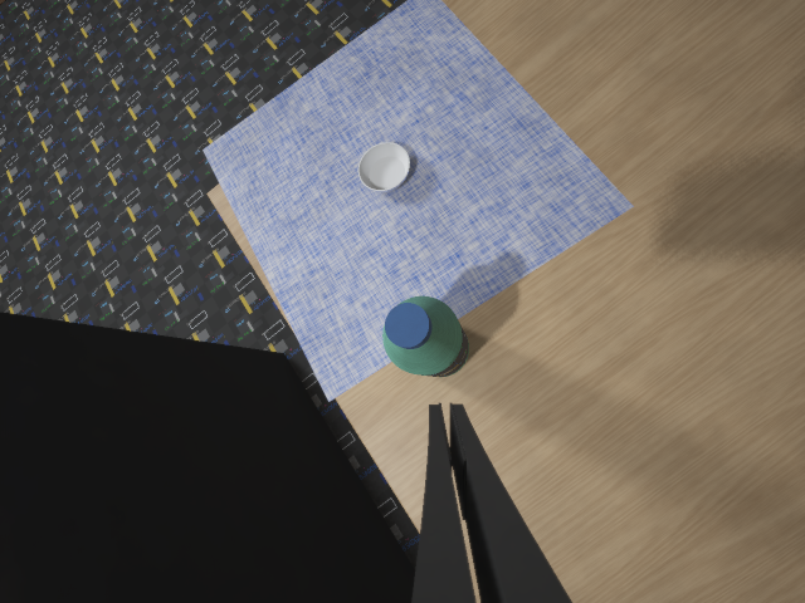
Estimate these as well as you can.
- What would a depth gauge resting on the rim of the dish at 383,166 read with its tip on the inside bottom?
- 16 mm
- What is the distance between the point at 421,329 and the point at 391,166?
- 293 mm
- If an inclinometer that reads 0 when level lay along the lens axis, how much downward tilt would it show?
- 72°
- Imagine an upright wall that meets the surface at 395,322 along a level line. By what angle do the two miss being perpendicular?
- 0°
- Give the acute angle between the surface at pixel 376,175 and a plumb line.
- 89°
